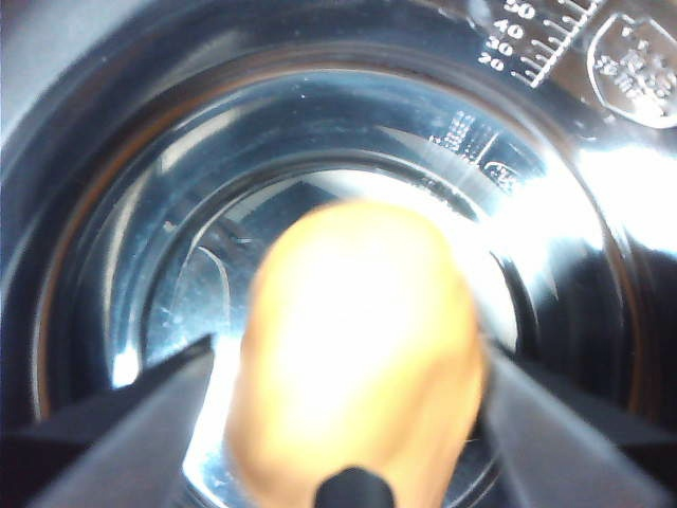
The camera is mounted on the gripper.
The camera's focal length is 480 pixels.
Turn this picture through a full turn: is the shiny inner bowl at x=105, y=168 then on the left or right of it?
left
For someone standing behind the camera and looking the same way, is the shiny inner bowl at x=105, y=168 to their left or right?
left
